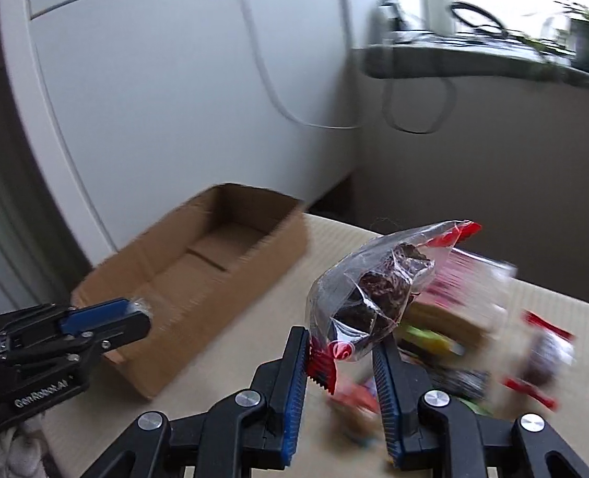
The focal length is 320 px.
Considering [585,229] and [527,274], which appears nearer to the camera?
[585,229]

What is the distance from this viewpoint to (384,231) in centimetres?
86.4

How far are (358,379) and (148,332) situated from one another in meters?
0.16

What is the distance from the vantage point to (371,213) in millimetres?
860

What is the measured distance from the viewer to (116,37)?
0.979 feet

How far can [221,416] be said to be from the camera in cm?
6.9

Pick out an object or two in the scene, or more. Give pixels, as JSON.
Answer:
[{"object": "box", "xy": [199, 287]}]

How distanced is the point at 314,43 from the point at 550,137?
0.49 metres

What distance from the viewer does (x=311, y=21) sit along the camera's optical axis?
0.54 m

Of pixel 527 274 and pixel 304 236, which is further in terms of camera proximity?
pixel 527 274

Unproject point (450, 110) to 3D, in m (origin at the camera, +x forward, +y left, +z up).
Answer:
(0.562, -0.307, 0.268)

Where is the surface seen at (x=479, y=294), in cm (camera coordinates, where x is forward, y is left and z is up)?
(23.1, -15.2, -4.5)

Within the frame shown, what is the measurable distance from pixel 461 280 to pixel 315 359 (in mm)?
196

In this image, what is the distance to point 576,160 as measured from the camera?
418 mm

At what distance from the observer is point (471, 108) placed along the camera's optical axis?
0.53 m

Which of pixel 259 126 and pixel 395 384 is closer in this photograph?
pixel 395 384

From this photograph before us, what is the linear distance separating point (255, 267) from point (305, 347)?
0.20 m

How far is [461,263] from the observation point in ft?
0.83
